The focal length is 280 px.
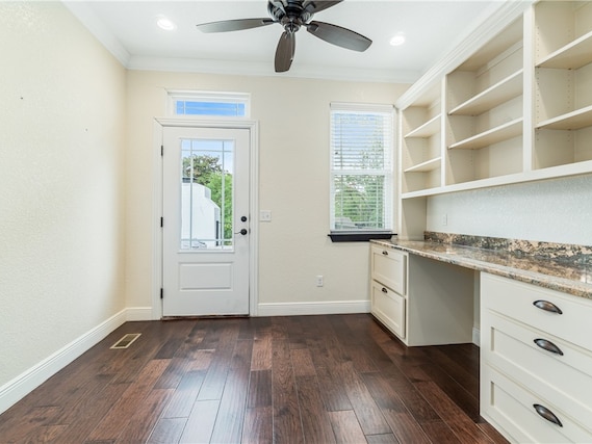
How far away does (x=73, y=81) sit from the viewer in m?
2.25

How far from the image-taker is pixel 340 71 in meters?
3.15

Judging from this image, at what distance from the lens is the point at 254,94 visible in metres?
3.14

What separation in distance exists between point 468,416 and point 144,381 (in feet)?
6.56

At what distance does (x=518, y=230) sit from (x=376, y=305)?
1525mm

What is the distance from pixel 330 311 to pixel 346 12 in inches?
113

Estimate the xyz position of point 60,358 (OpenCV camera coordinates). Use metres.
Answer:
(-1.70, 0.99, 2.10)

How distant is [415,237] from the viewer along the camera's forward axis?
3.23m

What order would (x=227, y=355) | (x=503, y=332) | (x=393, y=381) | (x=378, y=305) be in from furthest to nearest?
1. (x=378, y=305)
2. (x=227, y=355)
3. (x=393, y=381)
4. (x=503, y=332)

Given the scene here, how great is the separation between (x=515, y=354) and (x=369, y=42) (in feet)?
7.13

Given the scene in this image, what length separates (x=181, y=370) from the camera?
6.69 ft

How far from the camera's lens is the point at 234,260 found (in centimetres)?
314

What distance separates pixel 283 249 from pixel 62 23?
8.49 ft

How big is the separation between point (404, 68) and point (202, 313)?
3566mm

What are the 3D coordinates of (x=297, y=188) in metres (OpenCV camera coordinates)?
(0.02, -0.38, 3.17)

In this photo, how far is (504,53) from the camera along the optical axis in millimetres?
2078

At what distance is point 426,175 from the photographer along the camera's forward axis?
10.5 feet

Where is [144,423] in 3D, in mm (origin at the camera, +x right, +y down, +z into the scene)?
(-796, 1064, 1510)

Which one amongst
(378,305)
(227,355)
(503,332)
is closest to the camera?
(503,332)

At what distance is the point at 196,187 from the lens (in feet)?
10.2

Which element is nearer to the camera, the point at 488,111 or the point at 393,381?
the point at 393,381

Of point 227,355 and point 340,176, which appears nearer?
point 227,355

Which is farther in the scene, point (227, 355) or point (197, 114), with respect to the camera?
point (197, 114)
